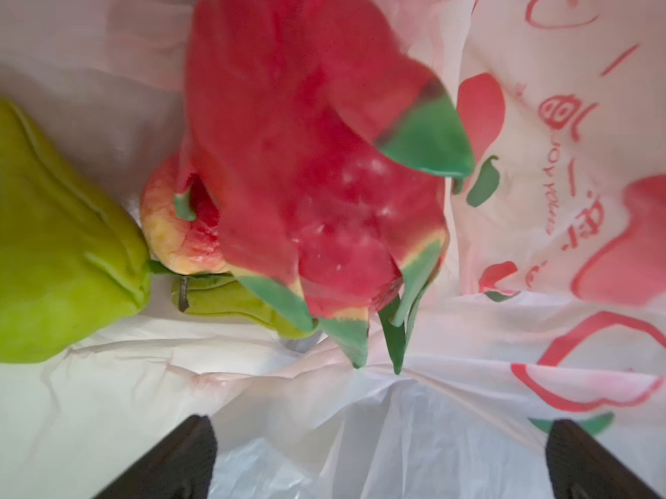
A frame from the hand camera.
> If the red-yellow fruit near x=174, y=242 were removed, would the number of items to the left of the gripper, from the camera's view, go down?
yes
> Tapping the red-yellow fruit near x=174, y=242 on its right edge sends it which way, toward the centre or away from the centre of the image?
away from the centre
